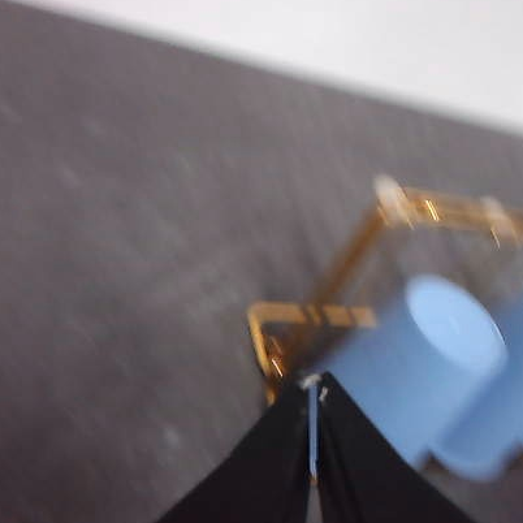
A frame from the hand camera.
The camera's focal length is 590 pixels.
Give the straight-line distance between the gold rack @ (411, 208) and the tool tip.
199 millimetres.

